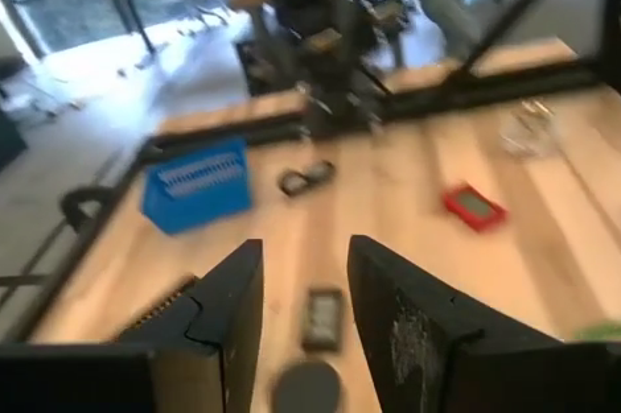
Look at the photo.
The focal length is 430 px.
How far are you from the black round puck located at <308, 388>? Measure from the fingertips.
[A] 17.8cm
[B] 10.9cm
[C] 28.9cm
A

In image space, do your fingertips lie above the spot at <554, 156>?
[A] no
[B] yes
A

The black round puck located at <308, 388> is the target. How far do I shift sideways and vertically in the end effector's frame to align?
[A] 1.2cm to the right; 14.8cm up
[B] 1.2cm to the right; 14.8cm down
B

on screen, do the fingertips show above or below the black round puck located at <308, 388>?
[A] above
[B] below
A

